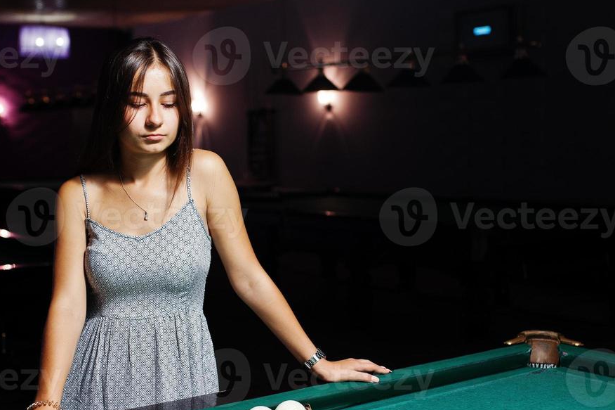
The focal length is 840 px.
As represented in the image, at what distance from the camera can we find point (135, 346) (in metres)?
2.09

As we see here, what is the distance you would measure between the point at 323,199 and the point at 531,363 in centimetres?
610

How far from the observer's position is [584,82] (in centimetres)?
798

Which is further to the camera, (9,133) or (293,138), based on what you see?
(9,133)

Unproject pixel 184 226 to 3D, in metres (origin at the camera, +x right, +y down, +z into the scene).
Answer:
(-0.32, 0.06, 2.13)

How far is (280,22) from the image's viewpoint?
11.1 meters

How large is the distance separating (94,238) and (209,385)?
507 millimetres

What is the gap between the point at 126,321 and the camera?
2.10 meters

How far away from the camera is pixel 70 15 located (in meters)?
12.1

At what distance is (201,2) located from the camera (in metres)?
11.2

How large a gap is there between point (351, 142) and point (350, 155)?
163mm

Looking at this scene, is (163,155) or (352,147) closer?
(163,155)

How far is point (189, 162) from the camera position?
2.15m

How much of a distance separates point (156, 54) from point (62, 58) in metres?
12.4

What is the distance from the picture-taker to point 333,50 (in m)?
10.4

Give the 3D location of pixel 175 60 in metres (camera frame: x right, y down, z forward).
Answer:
(-0.31, -0.34, 1.95)

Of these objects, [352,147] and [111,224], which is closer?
[111,224]

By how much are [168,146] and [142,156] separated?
72mm

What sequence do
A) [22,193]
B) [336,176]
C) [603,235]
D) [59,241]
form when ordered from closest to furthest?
[59,241]
[603,235]
[22,193]
[336,176]

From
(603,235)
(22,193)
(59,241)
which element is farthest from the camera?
(22,193)

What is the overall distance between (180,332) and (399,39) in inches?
311

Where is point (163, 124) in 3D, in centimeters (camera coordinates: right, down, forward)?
(-33, -19, 192)

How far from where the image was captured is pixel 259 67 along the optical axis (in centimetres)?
1154
